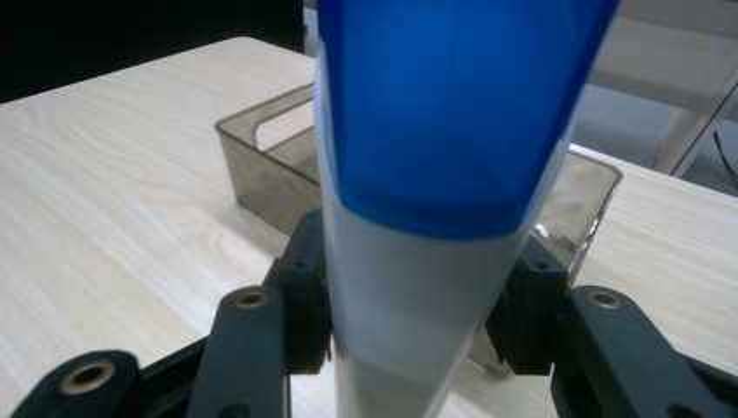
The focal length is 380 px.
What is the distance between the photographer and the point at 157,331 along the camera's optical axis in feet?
0.790

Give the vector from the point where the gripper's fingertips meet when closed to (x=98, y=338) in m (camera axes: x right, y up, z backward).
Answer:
(-0.178, -0.075, -0.123)

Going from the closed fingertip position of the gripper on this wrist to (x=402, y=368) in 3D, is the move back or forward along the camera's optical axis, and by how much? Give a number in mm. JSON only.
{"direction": "back", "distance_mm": 34}

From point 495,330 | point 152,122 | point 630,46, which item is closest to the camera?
point 495,330

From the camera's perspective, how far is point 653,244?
324 mm

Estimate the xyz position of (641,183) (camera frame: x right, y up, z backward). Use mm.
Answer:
(286, 26, -393)

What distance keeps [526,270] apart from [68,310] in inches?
11.58

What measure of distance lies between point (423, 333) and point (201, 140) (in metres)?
0.398

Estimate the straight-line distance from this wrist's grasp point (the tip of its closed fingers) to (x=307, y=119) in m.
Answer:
0.366

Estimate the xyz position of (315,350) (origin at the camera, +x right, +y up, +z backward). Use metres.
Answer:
(-0.011, -0.029, -0.078)

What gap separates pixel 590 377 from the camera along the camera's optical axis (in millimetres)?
58

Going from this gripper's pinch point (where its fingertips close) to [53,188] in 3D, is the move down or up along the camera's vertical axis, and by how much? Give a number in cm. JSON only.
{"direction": "up", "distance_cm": 2.4}

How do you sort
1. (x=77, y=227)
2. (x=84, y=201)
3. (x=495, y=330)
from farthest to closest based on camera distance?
(x=84, y=201) → (x=77, y=227) → (x=495, y=330)

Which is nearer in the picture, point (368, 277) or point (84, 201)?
point (368, 277)

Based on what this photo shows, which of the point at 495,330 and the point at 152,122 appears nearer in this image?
the point at 495,330

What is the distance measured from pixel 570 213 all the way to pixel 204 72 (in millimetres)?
503

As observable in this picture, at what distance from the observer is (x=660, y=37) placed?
130.4 centimetres

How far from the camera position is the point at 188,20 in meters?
1.078

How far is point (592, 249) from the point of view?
314mm

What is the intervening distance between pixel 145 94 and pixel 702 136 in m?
1.829

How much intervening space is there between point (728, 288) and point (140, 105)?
2.007 feet

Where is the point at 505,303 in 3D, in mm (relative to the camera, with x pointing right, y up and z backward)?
(30, -21, -82)

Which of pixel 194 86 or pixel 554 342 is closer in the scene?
pixel 554 342

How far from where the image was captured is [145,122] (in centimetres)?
43.0

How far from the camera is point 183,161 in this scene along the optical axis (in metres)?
0.379

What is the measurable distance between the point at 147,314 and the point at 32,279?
0.313 feet

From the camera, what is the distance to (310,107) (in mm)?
470
